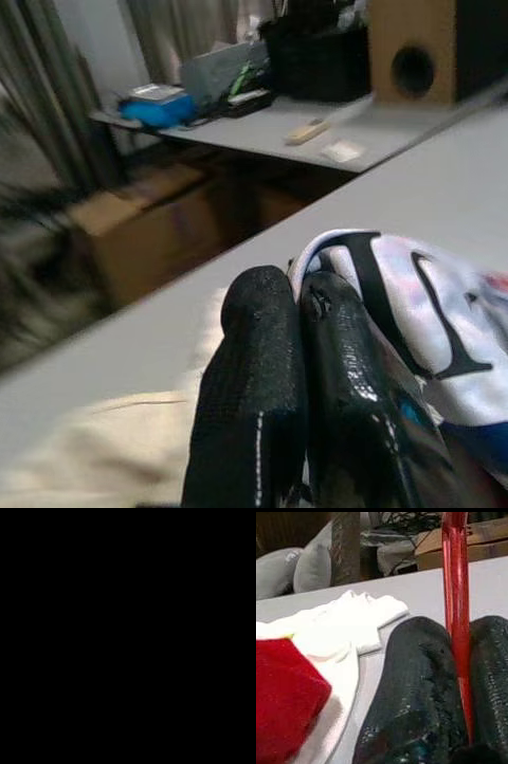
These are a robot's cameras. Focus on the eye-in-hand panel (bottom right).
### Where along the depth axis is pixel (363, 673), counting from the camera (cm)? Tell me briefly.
43.5cm.

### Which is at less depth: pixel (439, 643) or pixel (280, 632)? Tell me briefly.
Pixel (439, 643), by the look of it.

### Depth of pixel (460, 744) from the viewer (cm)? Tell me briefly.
Depth: 6.3cm.

